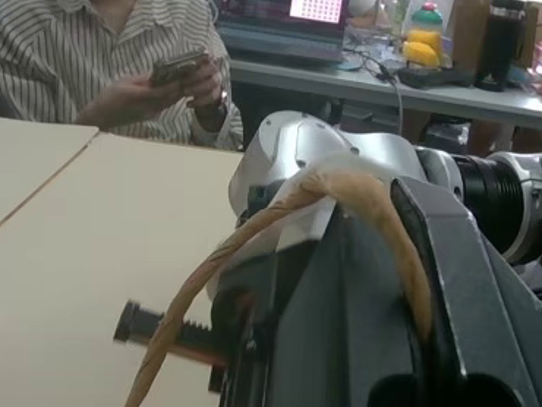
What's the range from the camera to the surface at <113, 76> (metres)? 0.949m
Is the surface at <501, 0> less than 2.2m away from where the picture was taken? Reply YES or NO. YES
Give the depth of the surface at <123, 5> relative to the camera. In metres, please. 0.939m
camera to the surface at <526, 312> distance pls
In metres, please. 0.064m
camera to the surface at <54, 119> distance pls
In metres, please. 0.953m
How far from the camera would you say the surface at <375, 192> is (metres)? 0.075m
